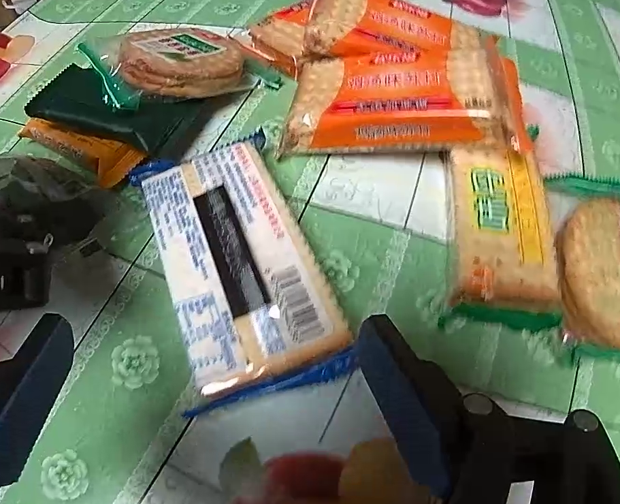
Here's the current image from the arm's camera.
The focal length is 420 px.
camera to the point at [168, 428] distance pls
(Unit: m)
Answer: 0.141
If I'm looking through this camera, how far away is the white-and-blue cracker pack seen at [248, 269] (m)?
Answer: 0.153
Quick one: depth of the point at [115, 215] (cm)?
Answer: 19.1
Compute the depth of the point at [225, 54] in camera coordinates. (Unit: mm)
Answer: 216
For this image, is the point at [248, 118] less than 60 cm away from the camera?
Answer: yes
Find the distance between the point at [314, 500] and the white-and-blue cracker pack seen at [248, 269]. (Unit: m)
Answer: 0.088
